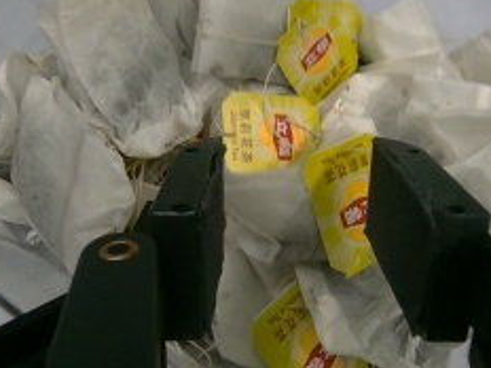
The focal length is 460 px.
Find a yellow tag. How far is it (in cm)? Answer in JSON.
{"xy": [339, 201], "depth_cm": 11.7}
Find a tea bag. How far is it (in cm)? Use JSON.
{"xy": [269, 206], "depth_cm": 11.2}
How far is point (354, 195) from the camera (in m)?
0.120
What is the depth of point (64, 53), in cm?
12.8
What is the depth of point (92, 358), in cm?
5.0
